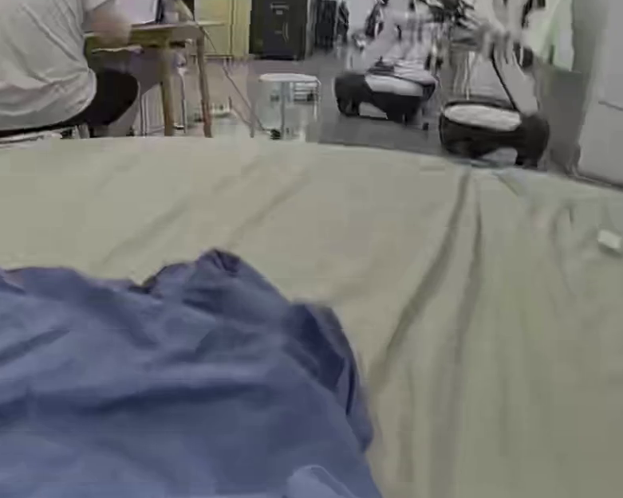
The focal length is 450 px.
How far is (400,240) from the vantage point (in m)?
0.610

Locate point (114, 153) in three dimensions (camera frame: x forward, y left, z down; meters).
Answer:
(0.947, 0.434, -0.223)

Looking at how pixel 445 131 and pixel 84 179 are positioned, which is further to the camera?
pixel 445 131

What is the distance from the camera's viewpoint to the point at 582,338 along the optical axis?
43.9 cm

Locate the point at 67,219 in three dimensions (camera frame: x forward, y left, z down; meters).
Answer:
(0.643, 0.375, -0.057)

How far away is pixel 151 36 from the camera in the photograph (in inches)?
63.90

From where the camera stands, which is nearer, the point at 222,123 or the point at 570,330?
the point at 570,330

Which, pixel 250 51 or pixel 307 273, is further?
pixel 250 51

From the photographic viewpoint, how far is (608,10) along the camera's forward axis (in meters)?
2.238

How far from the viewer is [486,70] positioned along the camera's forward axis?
332.0 cm

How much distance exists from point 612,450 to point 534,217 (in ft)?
1.663

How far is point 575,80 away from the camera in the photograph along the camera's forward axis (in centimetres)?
279.0

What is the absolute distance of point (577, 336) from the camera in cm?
44.1

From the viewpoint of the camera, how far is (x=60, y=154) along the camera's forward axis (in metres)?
0.977

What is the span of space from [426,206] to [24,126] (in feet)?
4.272

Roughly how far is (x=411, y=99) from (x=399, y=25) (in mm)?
610

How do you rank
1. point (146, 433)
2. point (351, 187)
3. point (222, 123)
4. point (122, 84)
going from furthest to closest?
point (222, 123) → point (122, 84) → point (351, 187) → point (146, 433)

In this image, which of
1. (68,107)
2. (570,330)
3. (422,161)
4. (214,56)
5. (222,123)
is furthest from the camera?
(214,56)

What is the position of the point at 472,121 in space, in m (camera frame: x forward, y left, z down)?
(2.673, -0.981, -0.823)

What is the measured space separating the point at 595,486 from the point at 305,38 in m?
7.709

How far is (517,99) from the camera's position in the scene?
2.688 meters

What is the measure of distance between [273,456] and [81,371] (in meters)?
0.187

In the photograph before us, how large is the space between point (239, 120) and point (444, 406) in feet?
11.124
